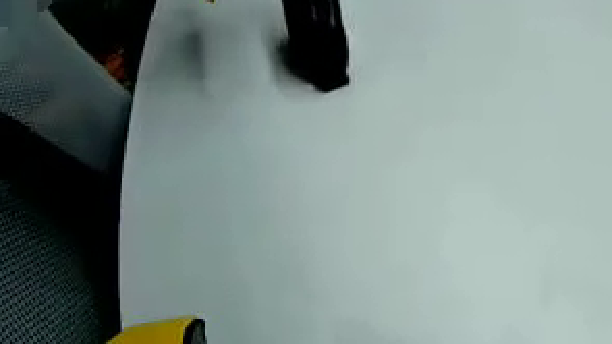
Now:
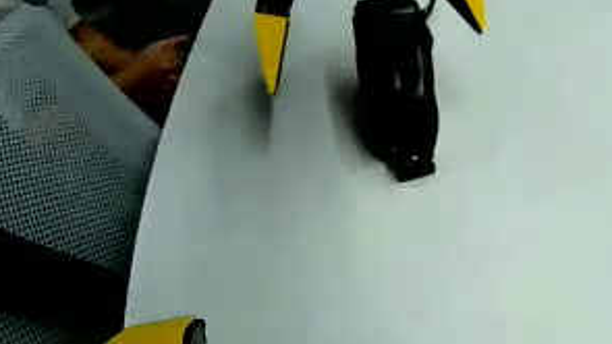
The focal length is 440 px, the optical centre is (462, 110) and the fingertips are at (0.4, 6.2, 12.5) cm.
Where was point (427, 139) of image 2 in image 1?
[341, 60]
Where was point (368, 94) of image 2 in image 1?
[294, 38]
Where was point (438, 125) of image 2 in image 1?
[348, 47]
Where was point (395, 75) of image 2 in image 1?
[312, 9]
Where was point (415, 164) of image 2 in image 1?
[334, 79]
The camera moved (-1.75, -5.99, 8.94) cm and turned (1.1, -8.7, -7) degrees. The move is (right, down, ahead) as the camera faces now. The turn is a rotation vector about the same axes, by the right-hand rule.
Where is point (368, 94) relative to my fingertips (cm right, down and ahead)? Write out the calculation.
Match in image 1: (294, 38)
Lens distortion: too large to triangulate
Estimated depth ≈ 26.1 cm
Right of the camera = (x − centre x) × depth / focal length = (368 − 462) × 26.1 / 440 = -5.6 cm
Down from the camera = (y − centre y) × depth / focal length = (94 − 110) × 26.1 / 440 = -0.9 cm
From the fingertips = (right, down, depth) − fingertips = (-5.6, -0.9, 26.1) − (0.4, 6.2, 12.5) = (-6.0, -7.1, 13.6) cm
Would closing now pinch that exact spot? no
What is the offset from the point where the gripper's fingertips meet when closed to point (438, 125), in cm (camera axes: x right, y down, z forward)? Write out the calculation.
Match in image 1: (348, 47)
Lens distortion: small
Without the rotation = (348, 47) rotated by (-1.1, 8.7, 7) degrees = (425, 48)
Parallax in y = 48 − 125 = -77 px
Pixels from centre = 48 − 110 = -62 px
Depth = (focal length × move down − pixels from centre × move ahead) / parallax = (440 × (-5.99) − (-62) × 8.94) / (-77) = (-2635.6 − (-554.28)) / (-77) = -2081.32 / (-77) = 27.0 cm
Right of the camera = (x − centre x) × depth / focal length = (438 − 462) × 27.0 / 440 = -1.5 cm
Down from the camera = (y − centre y) × depth / focal length = (125 − 110) × 27.0 / 440 = 0.9 cm
From the fingertips = (right, down, depth) − fingertips = (-1.5, 0.9, 27.0) − (0.4, 6.2, 12.5) = (-1.9, -5.3, 14.5) cm
Would closing now pinch that exact spot? no
